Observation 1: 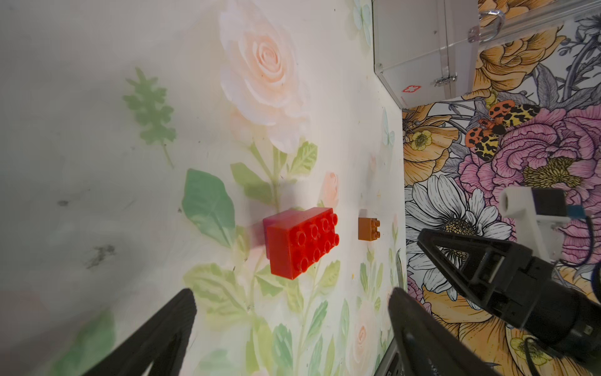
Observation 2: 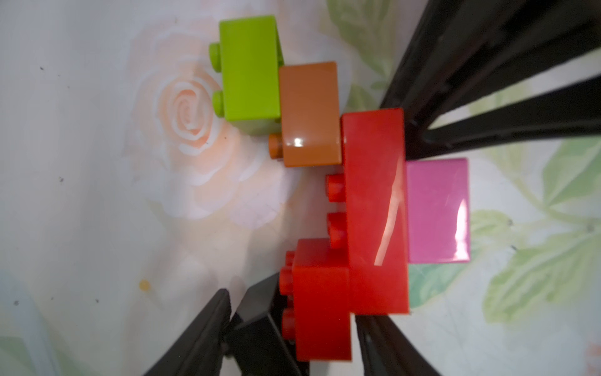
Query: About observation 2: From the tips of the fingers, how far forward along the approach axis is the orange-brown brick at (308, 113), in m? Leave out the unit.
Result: 0.015
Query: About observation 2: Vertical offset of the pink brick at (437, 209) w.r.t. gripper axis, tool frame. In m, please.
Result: 0.048 up
